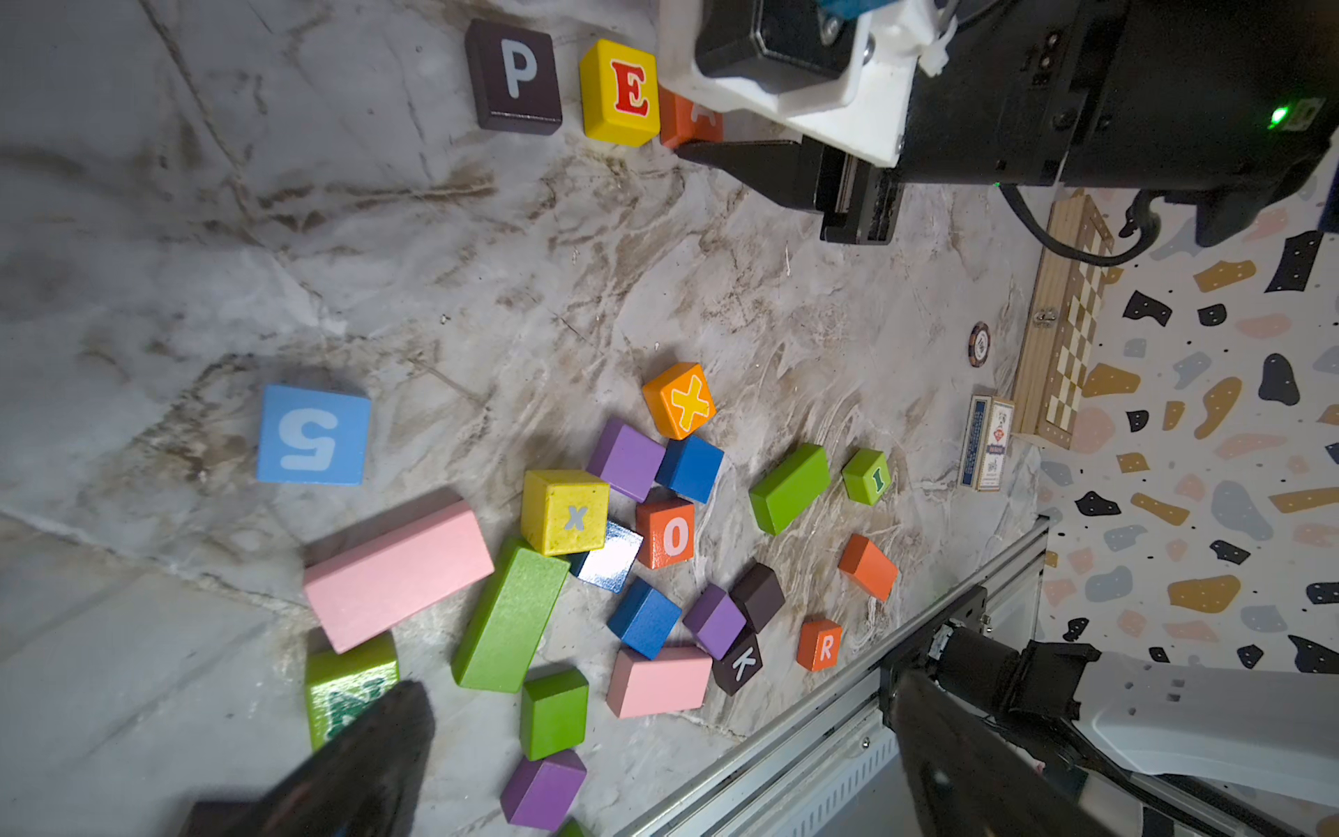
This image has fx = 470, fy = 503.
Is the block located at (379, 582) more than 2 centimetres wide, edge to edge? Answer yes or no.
Yes.
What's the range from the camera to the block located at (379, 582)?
17.7 centimetres.
